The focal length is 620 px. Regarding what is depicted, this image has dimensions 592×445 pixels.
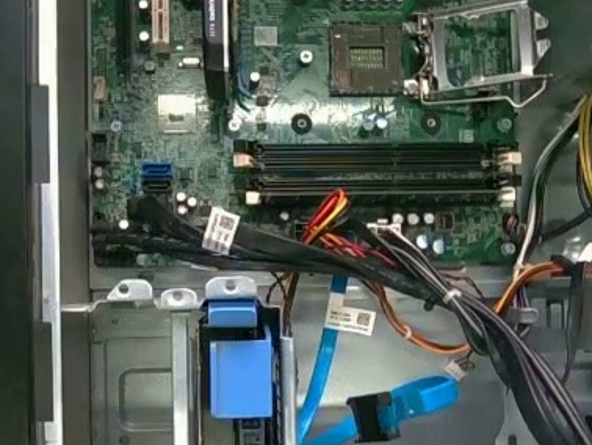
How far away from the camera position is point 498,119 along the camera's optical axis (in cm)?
37.7

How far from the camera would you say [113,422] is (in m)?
0.344

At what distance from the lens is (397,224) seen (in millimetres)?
340

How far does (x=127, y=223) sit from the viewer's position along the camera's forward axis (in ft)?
1.097

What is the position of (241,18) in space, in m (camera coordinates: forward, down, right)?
(0.368, -0.117, -0.032)

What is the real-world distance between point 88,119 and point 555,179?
0.275 meters

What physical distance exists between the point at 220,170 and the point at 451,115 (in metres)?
0.138

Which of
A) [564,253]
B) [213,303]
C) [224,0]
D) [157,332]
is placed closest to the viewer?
[213,303]

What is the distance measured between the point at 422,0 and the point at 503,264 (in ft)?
0.525

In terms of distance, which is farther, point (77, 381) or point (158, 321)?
point (158, 321)

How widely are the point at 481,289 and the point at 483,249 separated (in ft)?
0.076

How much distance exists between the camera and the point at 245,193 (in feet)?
1.161

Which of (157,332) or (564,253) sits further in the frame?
(564,253)

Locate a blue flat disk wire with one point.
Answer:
(384, 412)

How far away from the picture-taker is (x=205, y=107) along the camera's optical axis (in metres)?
0.359

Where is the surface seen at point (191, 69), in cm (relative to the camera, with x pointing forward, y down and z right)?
(36.1, -8.7, -6.0)

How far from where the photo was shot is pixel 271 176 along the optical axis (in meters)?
0.353

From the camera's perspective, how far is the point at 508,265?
0.371 metres
